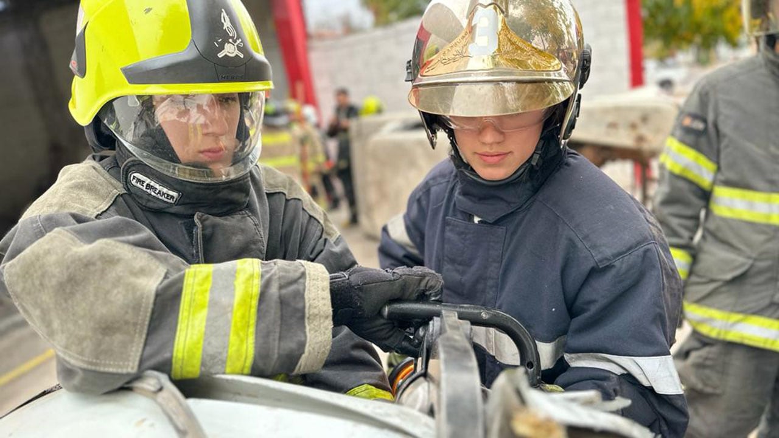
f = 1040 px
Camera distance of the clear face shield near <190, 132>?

1.57 m

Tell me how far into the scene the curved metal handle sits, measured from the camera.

1.45 m

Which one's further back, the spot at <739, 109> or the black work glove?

The spot at <739, 109>

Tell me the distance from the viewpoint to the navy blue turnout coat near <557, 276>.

1.57 m

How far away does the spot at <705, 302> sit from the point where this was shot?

2.20 m

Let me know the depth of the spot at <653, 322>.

1.50 m

